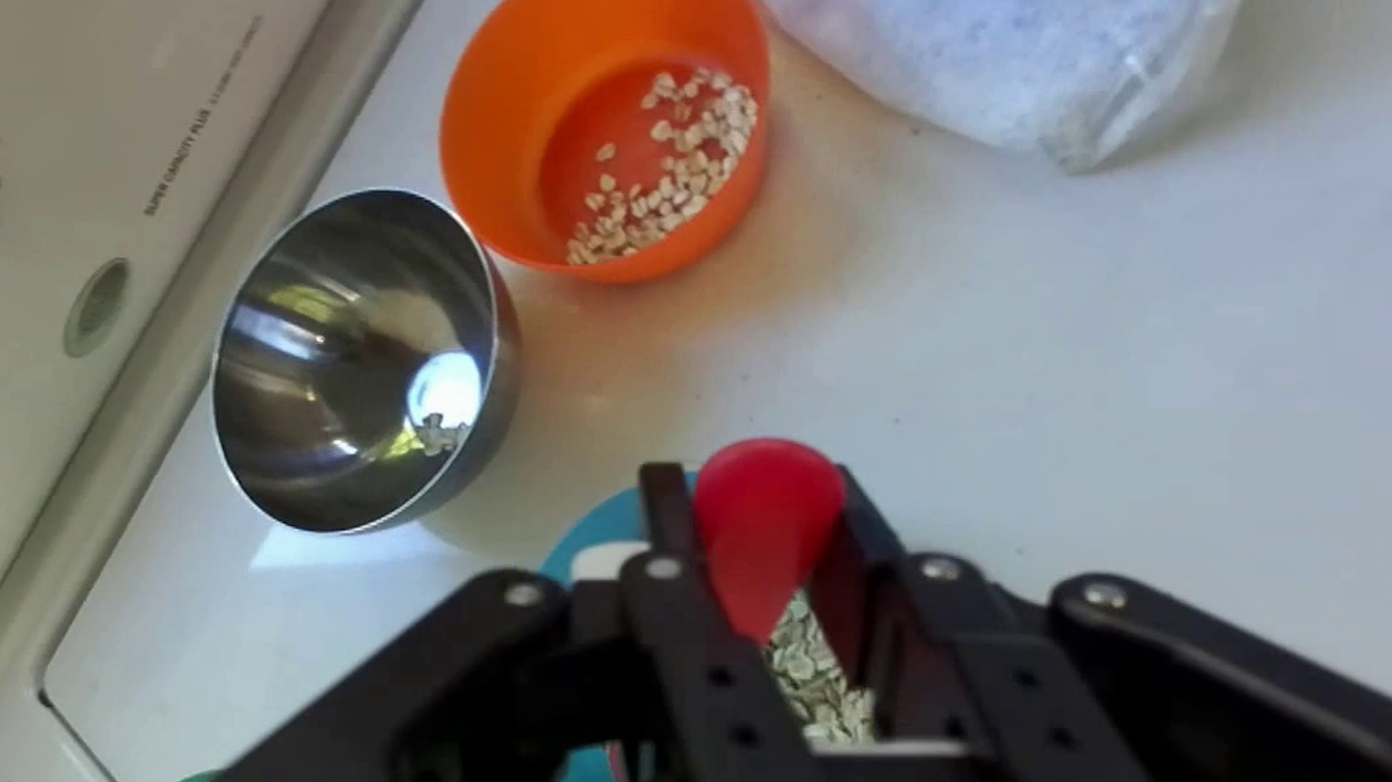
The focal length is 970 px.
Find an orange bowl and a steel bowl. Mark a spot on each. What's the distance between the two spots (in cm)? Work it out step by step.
Orange bowl: pixel (631, 15), depth ≈ 35.5 cm
Steel bowl: pixel (367, 344), depth ≈ 36.5 cm
Difference across the image ≈ 15.5 cm
Depth difference = 36.5 - 35.5 = 1.0 cm
Straight-line distance = √(difference across the image² + depth difference²) = √(15.5² + 1.0²) = 15.5 cm
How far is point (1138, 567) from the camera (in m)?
0.273
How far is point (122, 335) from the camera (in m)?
0.432
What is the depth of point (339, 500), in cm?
34.8
